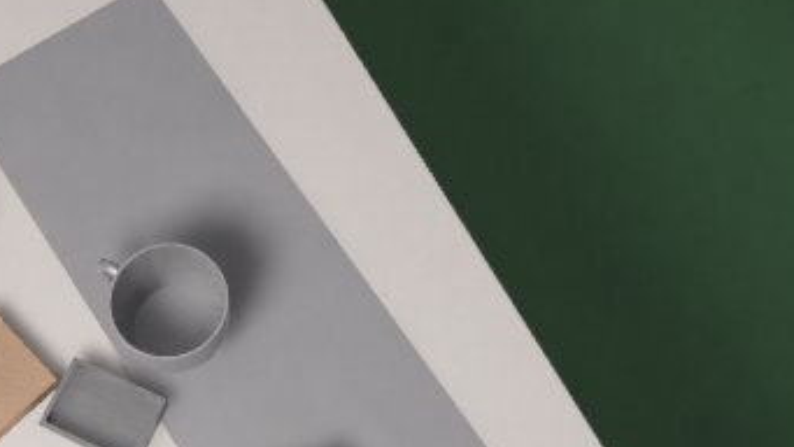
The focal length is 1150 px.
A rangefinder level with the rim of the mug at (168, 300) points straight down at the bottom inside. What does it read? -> 8.4cm
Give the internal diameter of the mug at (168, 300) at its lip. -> 9.1cm
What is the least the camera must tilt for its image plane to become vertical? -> 70°
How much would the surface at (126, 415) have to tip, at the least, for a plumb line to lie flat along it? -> 90°
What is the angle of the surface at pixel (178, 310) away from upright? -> 90°
